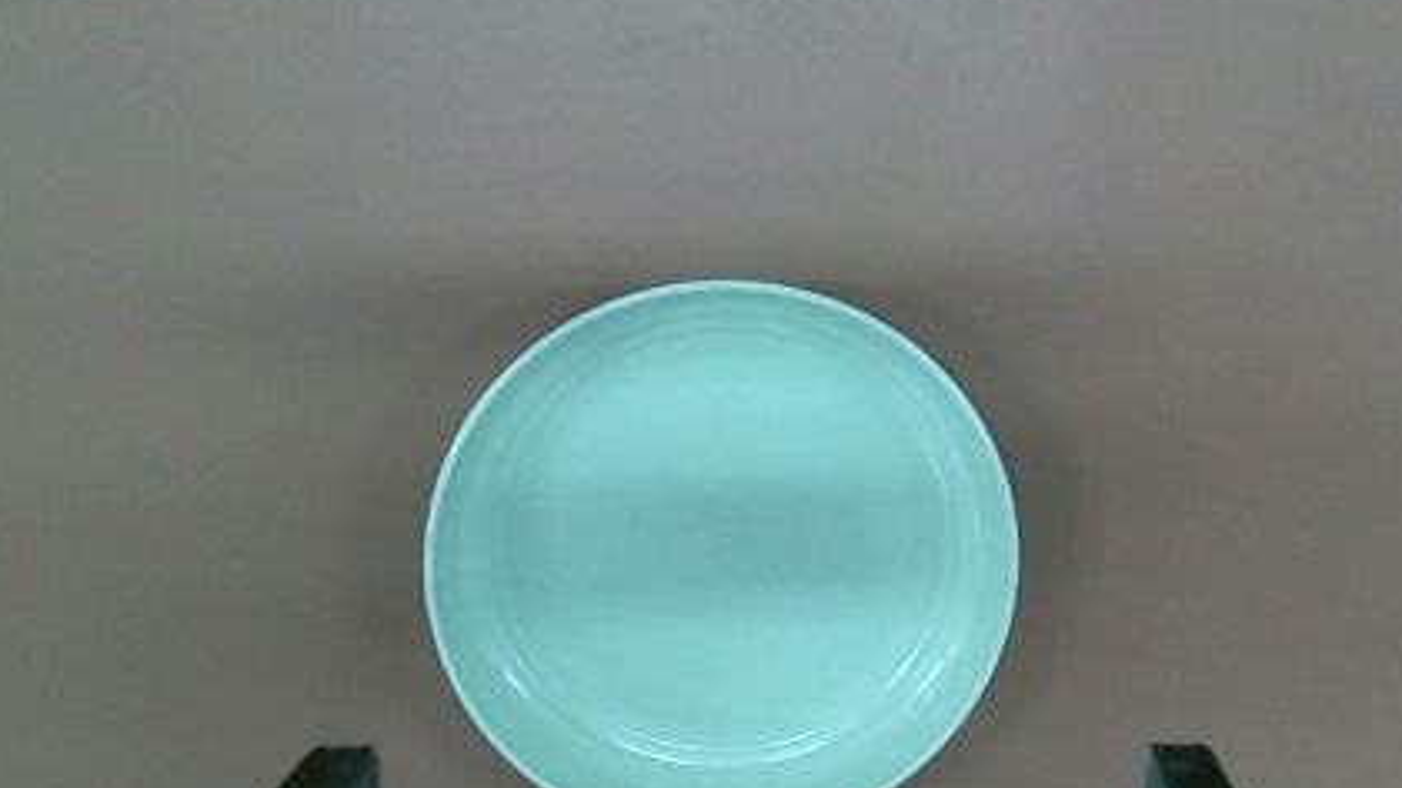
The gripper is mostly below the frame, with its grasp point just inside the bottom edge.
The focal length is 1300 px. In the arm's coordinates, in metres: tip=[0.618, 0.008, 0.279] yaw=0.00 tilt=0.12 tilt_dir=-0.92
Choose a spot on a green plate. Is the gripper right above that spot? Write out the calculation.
Green plate: pixel (722, 545)
Where the gripper would land: (759, 324)
Error right in the image ≈ -0.015 m
Error up in the image ≈ -0.080 m
Image right, in the arm's axes = (cos(yaw), sin(yaw)) = (cos(0.00), sin(0.00)) = (1.000, 0.000)
Image up, in the arm's axes = (-sin(yaw), cos(yaw)) = (0.000, 1.000)
Move = error right × image right + error up × image up = -0.015 × (1.000, 0.000) + (-0.080) × (0.000, 1.000) = (-0.015, -0.080) m
New position = tip + move = (0.618, 0.008) + (-0.015, -0.080) = (0.603, -0.072) m
Length of the move = √((-0.015)² + (-0.080)²) = 0.081 m
Lined up (within 0.02 m)? 0.081 ≥ 0.02, so no
